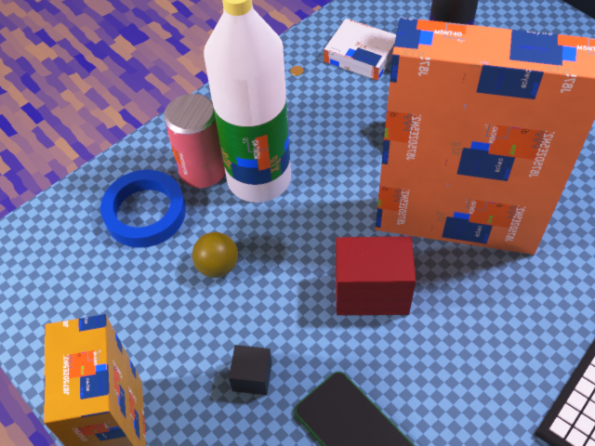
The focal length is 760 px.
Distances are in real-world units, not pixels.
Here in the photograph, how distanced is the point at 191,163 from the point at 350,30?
1.135ft

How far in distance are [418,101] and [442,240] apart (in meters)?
0.254

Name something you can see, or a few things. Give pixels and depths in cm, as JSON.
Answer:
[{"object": "bottle", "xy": [249, 102], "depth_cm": 85.0}, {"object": "can", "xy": [194, 140], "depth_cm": 94.1}, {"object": "box", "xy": [91, 386], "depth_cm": 69.4}]

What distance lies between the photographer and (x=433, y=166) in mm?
852

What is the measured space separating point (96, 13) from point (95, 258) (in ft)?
4.903

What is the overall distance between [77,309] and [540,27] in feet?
2.613

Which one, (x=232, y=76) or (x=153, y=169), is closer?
(x=232, y=76)

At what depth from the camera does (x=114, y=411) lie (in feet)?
2.307

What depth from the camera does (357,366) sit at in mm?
883

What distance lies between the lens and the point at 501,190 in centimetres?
86.2

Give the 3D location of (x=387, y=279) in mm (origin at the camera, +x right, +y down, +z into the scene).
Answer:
(99, 62, 849)

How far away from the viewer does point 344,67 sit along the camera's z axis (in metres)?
1.138

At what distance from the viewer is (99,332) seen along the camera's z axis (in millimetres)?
724

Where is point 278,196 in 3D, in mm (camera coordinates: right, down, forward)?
(-25, -35, 1018)

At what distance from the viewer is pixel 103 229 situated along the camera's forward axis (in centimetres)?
99.8

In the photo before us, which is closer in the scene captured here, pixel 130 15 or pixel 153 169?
pixel 153 169

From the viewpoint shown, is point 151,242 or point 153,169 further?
point 153,169

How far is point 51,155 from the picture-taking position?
77.61 inches
